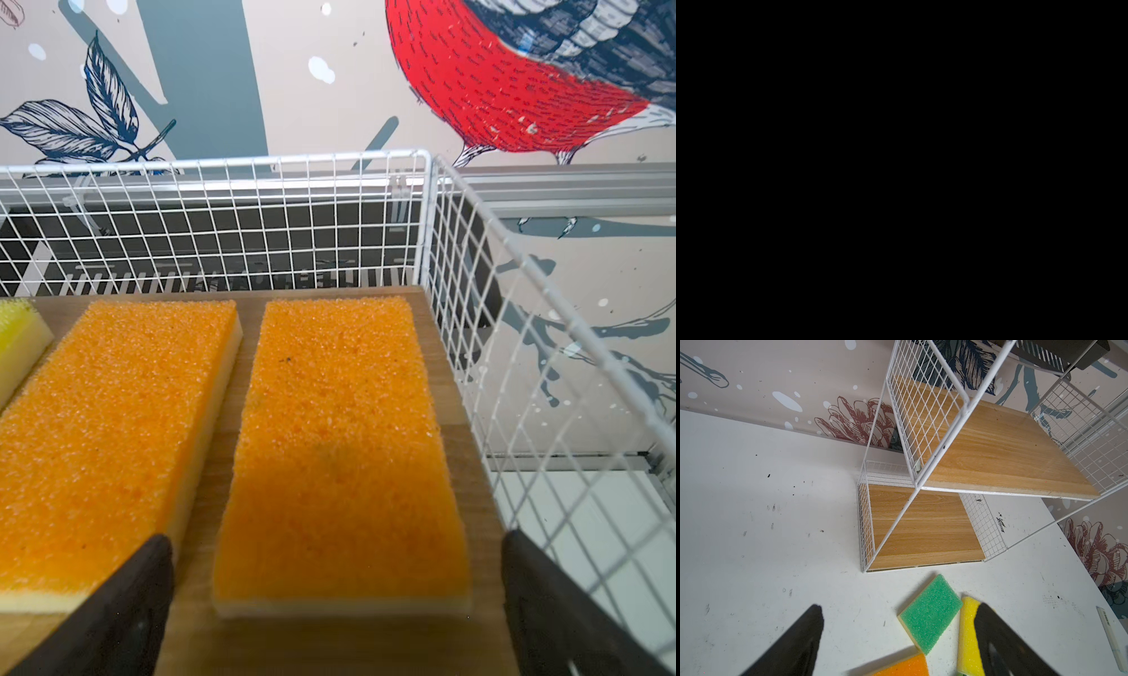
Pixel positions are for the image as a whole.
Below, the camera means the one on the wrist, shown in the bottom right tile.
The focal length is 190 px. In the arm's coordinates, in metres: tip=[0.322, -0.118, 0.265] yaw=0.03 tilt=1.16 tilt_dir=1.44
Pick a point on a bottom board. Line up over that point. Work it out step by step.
Bottom board: at (923, 526)
Where the gripper would land: (837, 647)
Gap right in the image ≈ 0.156 m
Gap up in the image ≈ 0.215 m
Image right, in the arm's axes = (cos(yaw), sin(yaw)) = (cos(0.03), sin(0.03)) = (1.000, 0.030)
Image up, in the arm's axes = (-sin(yaw), cos(yaw)) = (-0.030, 1.000)
Move = gap right * image right + gap up * image up = 0.156 * (1.000, 0.030) + 0.215 * (-0.030, 1.000) = (0.150, 0.220) m
Target = tip + move = (0.322, -0.118) + (0.150, 0.220) = (0.472, 0.102) m
Distance to move = sqrt(0.150^2 + 0.220^2) = 0.266 m
Lined up already (within 0.02 m)? 0.266 >= 0.02, so no
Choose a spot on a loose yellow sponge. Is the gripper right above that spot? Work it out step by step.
Loose yellow sponge: at (967, 630)
Where the gripper would land: (837, 647)
Gap right in the image ≈ 0.224 m
Gap up in the image ≈ 0.022 m
Image right, in the arm's axes = (cos(yaw), sin(yaw)) = (cos(0.03), sin(0.03)) = (1.000, 0.030)
Image up, in the arm's axes = (-sin(yaw), cos(yaw)) = (-0.030, 1.000)
Move = gap right * image right + gap up * image up = 0.224 * (1.000, 0.030) + 0.022 * (-0.030, 1.000) = (0.223, 0.029) m
Target = tip + move = (0.322, -0.118) + (0.223, 0.029) = (0.545, -0.089) m
Distance to move = sqrt(0.223^2 + 0.029^2) = 0.225 m
Lined up (within 0.02 m)? 0.225 >= 0.02, so no
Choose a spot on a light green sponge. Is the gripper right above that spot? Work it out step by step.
Light green sponge: at (929, 613)
Where the gripper would land: (837, 647)
Gap right in the image ≈ 0.149 m
Gap up in the image ≈ 0.046 m
Image right, in the arm's axes = (cos(yaw), sin(yaw)) = (cos(0.03), sin(0.03)) = (1.000, 0.030)
Image up, in the arm's axes = (-sin(yaw), cos(yaw)) = (-0.030, 1.000)
Move = gap right * image right + gap up * image up = 0.149 * (1.000, 0.030) + 0.046 * (-0.030, 1.000) = (0.148, 0.050) m
Target = tip + move = (0.322, -0.118) + (0.148, 0.050) = (0.470, -0.068) m
Distance to move = sqrt(0.148^2 + 0.050^2) = 0.156 m
Lined up (within 0.02 m)? 0.156 >= 0.02, so no
